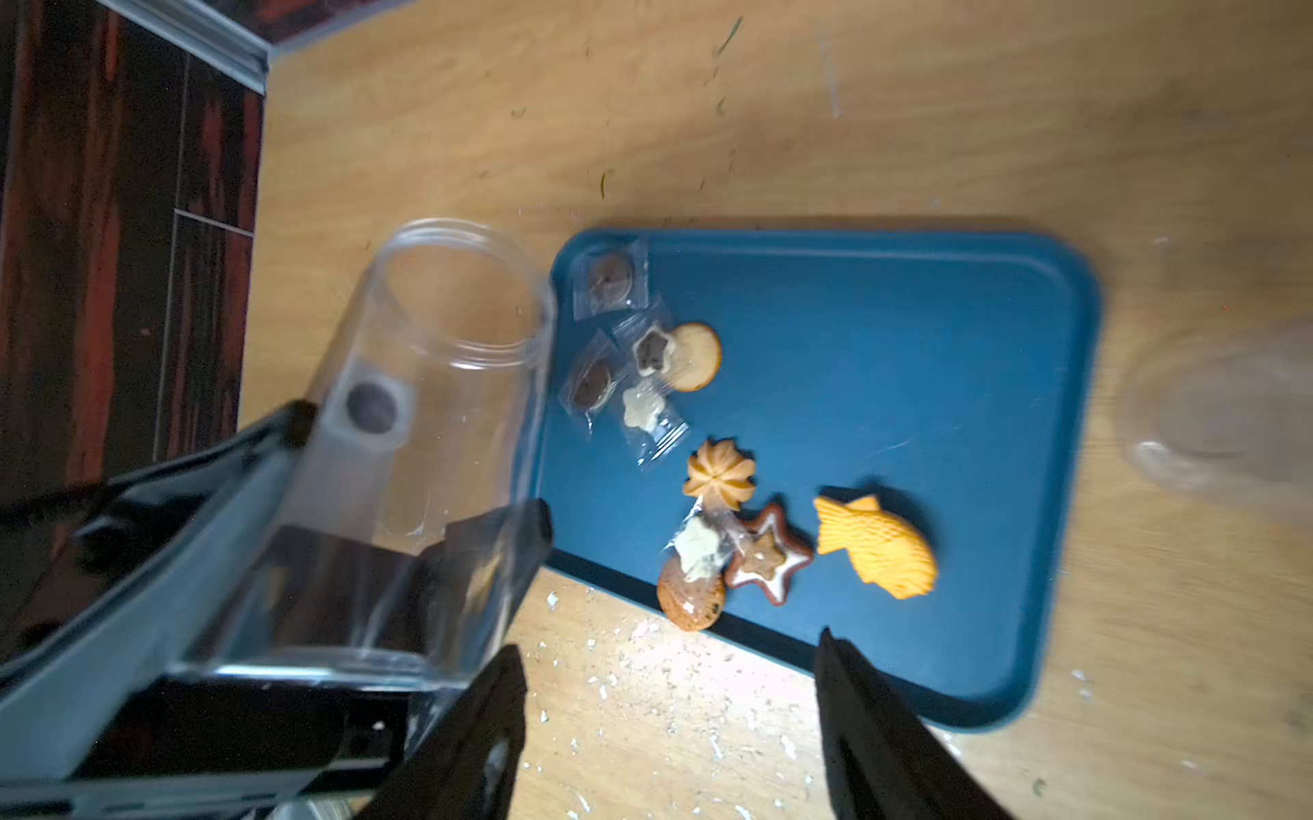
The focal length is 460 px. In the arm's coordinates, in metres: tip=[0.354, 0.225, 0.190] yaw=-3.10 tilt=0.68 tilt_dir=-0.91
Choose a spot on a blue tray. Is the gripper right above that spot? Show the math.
Blue tray: pixel (905, 377)
Going straight down, the gripper lands at: (803, 529)
Offset right in the picture: about 0.051 m
Offset up in the picture: about 0.077 m
Picture right, in the arm's axes = (cos(yaw), sin(yaw)) = (cos(-3.10), sin(-3.10)) = (-0.999, -0.042)
Picture up, in the arm's axes = (-sin(yaw), cos(yaw)) = (0.042, -0.999)
Move = offset right * picture right + offset up * picture up = 0.051 * (-0.999, -0.042) + 0.077 * (0.042, -0.999) = (-0.048, -0.079) m
Goal = tip + move = (0.354, 0.225) + (-0.048, -0.079) = (0.306, 0.146) m
Length of the move = sqrt((-0.048)^2 + (-0.079)^2) = 0.092 m
Lined up (within 0.02 m)? 0.092 >= 0.02, so no
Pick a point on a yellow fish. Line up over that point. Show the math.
Yellow fish: pixel (886, 548)
Going straight down, the gripper lands at: (803, 529)
Offset right in the picture: about 0.041 m
Offset up in the picture: about -0.003 m
Picture right, in the arm's axes = (cos(yaw), sin(yaw)) = (cos(-3.10), sin(-3.10)) = (-0.999, -0.042)
Picture up, in the arm's axes = (-sin(yaw), cos(yaw)) = (0.042, -0.999)
Move = offset right * picture right + offset up * picture up = 0.041 * (-0.999, -0.042) + (-0.003) * (0.042, -0.999) = (-0.041, 0.001) m
Goal = tip + move = (0.354, 0.225) + (-0.041, 0.001) = (0.313, 0.226) m
Length of the move = sqrt((-0.041)^2 + 0.001^2) = 0.041 m
Already lined up (within 0.02 m)? 0.041 >= 0.02, so no
